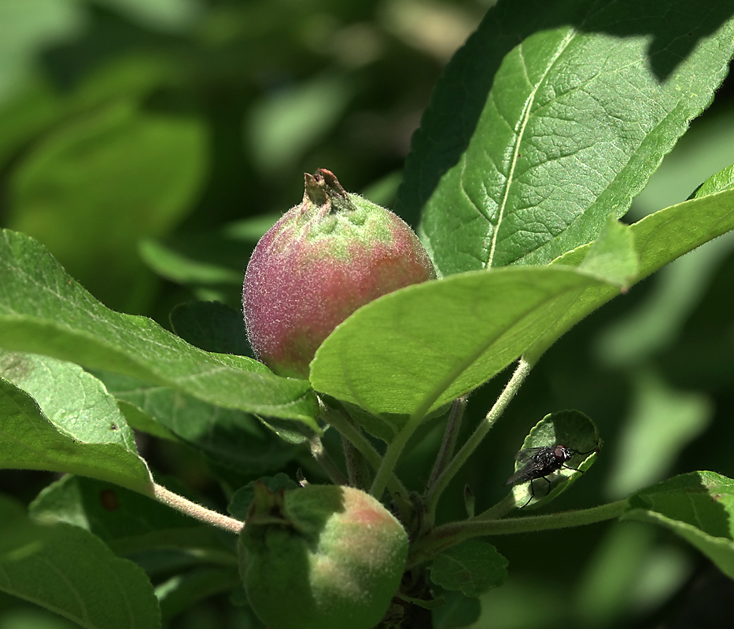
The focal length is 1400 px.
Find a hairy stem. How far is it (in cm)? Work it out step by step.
Pixel: (507, 528)
Edges: (412, 546), (626, 506)
Apparent size = √((626 − 412)² + (546 − 506)²) = 218 px
Actual size ≈ 2.4 cm
Distance from the camera = focal length × actual size / apparent size = 1400 × 2.4 / 218 = 15.4 cm
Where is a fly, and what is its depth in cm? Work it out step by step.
Pixel: (542, 465)
Edges: (506, 483), (597, 446)
Apparent size = √((597 − 506)² + (483 − 446)²) = 98 px
Actual size ≈ 1.1 cm
Distance from the camera = focal length × actual size / apparent size = 1400 × 1.1 / 98 = 15.7 cm
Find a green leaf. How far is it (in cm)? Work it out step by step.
Pixel: (443, 337)
Edges: (313, 384), (599, 278)
Apparent size = √((599 − 313)² + (384 − 278)²) = 305 px
Actual size ≈ 2.9 cm
Distance from the camera = focal length × actual size / apparent size = 1400 × 2.9 / 305 = 13.3 cm
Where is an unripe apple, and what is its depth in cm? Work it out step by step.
Pixel: (324, 270)
Edges: (252, 344), (385, 209)
Apparent size = √((385 − 252)² + (344 − 209)²) = 190 px
Actual size ≈ 1.9 cm
Distance from the camera = focal length × actual size / apparent size = 1400 × 1.9 / 190 = 14.0 cm
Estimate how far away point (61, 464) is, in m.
0.150
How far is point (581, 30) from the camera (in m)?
0.168
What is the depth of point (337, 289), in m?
0.139
